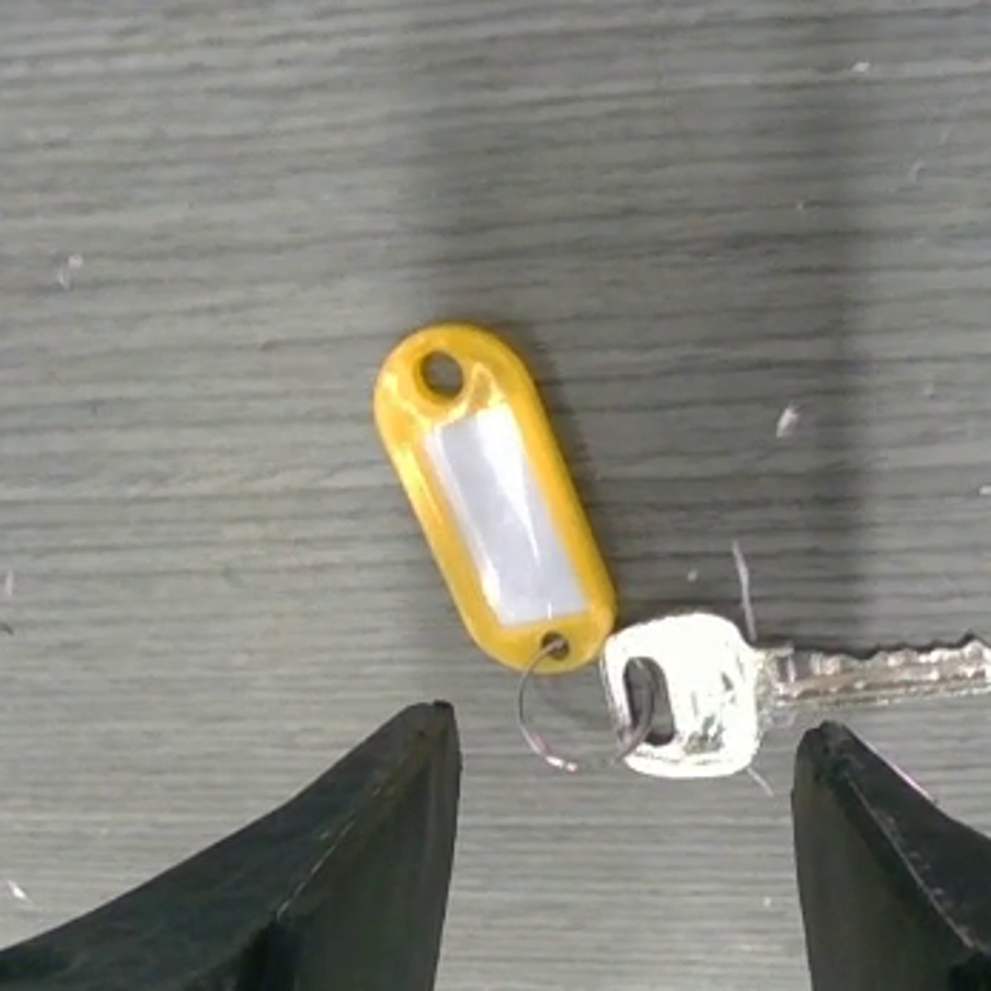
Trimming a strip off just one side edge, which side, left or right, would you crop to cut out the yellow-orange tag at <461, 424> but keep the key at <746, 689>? left
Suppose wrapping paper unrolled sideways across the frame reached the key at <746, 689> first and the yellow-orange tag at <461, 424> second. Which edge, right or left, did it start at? right
